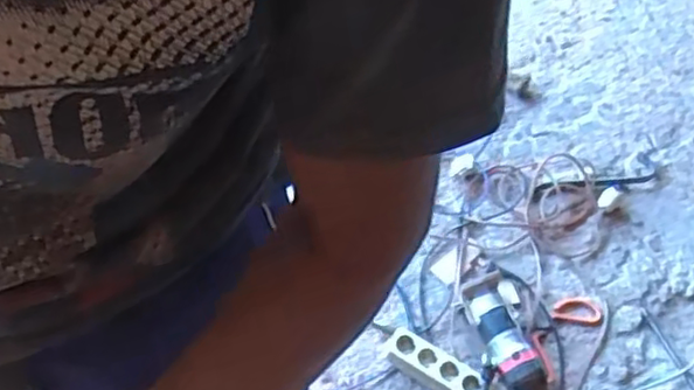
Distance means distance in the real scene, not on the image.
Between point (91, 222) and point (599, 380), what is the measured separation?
1.15 meters

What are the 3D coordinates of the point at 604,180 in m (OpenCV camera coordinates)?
(0.534, -0.030, 1.530)

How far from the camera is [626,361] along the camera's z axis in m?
1.34

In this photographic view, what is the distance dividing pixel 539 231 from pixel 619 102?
40.4 cm

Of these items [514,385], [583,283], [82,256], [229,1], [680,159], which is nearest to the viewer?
[229,1]

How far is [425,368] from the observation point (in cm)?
129.4

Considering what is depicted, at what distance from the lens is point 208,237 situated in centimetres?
41.7

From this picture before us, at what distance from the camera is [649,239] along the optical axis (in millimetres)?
1468

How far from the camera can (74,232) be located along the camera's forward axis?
371 mm

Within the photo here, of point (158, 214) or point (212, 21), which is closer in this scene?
point (212, 21)

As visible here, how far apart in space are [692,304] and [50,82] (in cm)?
139.9

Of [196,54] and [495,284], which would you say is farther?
[495,284]

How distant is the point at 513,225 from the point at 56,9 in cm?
132.5

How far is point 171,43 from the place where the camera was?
0.830 ft

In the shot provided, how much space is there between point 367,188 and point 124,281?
0.15 metres

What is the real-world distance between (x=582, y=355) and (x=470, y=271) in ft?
0.83

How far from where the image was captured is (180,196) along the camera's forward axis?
1.266 feet

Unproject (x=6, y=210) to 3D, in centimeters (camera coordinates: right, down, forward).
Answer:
(-15.1, 0.7, 32.9)

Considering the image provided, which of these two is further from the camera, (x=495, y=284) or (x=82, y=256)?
(x=495, y=284)

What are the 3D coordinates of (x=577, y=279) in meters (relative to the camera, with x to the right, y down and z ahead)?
(0.440, 0.162, 1.405)

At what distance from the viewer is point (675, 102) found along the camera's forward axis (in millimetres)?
1646

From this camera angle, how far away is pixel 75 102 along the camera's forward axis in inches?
10.12

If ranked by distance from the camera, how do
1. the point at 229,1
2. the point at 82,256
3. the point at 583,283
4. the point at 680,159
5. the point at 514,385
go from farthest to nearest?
1. the point at 680,159
2. the point at 583,283
3. the point at 514,385
4. the point at 82,256
5. the point at 229,1
